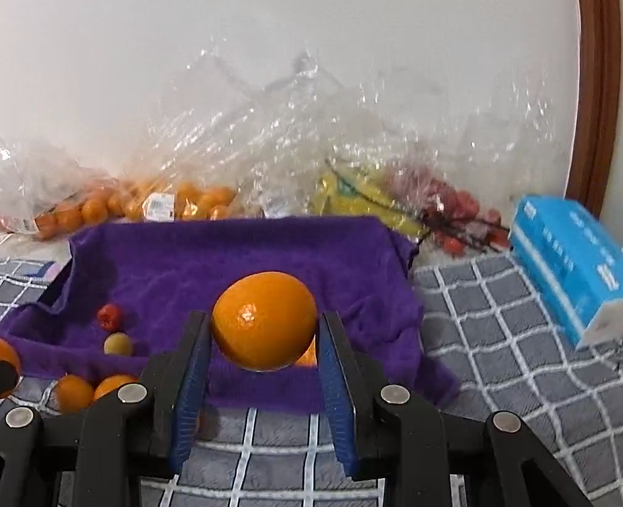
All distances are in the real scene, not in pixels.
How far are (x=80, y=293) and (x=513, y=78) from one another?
0.62m

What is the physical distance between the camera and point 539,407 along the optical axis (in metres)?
0.22

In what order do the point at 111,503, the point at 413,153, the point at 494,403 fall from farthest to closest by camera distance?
the point at 413,153 → the point at 494,403 → the point at 111,503

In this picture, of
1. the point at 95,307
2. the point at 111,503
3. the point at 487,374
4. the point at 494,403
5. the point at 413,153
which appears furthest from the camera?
the point at 413,153

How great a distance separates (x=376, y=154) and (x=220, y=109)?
205 millimetres

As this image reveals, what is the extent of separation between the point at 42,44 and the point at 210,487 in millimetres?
646

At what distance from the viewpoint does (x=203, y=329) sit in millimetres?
107

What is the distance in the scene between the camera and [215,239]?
0.41 meters

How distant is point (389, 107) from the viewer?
0.34 metres

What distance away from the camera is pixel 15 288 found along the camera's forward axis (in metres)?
0.35

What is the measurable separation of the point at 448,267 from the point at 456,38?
0.32 meters

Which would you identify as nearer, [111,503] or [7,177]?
[111,503]

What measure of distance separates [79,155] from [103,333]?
1.251ft

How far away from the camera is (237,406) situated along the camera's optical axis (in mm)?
247

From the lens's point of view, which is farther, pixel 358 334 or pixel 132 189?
pixel 132 189

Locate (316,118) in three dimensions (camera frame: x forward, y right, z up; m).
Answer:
(0.430, 0.008, 0.158)

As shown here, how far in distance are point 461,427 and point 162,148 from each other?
48.2 cm

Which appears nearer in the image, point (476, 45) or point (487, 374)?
point (487, 374)

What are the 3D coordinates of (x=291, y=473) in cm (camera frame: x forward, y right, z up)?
(20.2, -0.8, -13.3)

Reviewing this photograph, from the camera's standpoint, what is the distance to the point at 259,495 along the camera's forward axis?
0.19 meters

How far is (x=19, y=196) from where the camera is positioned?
35.2 cm

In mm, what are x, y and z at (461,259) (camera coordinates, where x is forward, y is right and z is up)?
(386, 161, -9)

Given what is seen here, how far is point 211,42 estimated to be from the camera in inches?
17.56
